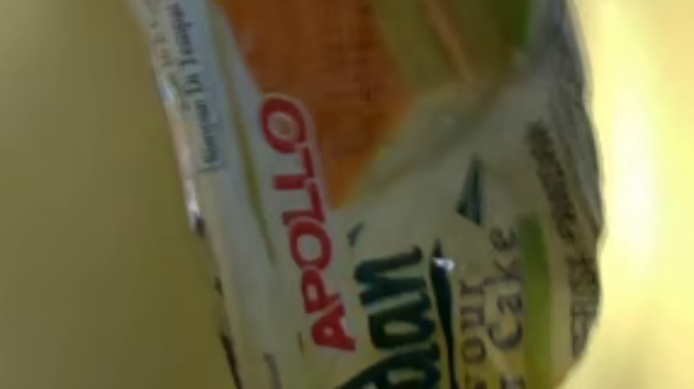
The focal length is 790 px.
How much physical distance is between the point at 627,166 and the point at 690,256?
1.6 cm

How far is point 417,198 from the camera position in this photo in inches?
3.68

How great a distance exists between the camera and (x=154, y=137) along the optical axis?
94 millimetres

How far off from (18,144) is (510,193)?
57mm

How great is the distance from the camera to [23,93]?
0.285 feet

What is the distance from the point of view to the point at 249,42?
0.09 metres

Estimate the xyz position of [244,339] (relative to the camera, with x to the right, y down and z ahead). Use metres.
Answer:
(-0.012, 0.016, 0.089)

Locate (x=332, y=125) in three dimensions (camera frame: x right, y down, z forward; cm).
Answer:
(-0.2, -0.8, 9.1)

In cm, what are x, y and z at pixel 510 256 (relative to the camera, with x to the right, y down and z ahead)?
(1.9, 0.7, 9.6)

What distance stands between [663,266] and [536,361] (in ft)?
0.10

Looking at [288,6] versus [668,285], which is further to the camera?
[668,285]

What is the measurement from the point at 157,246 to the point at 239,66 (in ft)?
0.08

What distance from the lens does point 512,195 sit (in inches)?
3.78

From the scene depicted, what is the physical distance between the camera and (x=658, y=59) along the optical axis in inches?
4.49

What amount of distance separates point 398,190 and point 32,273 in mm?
43

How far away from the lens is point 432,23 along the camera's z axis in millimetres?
92

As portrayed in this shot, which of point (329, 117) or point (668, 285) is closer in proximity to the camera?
point (329, 117)

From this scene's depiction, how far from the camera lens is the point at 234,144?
0.09 m

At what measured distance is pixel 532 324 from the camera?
0.10 metres

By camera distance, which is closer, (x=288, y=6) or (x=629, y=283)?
(x=288, y=6)

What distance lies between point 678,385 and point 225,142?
0.247ft
